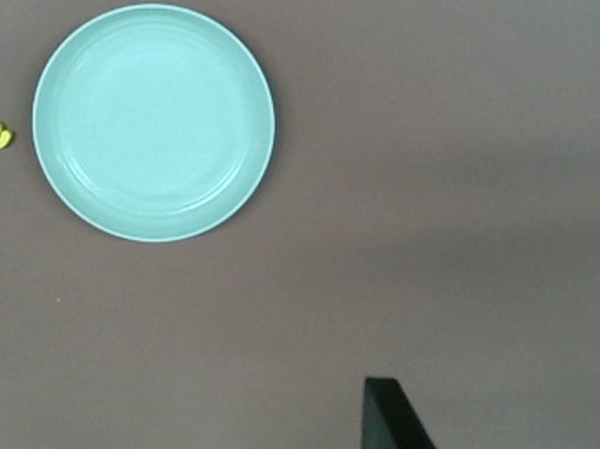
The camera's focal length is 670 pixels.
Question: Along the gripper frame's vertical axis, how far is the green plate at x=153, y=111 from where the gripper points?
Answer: up 4.5 cm

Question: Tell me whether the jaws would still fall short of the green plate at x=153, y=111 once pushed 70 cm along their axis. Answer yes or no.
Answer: no

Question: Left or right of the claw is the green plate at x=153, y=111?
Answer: left

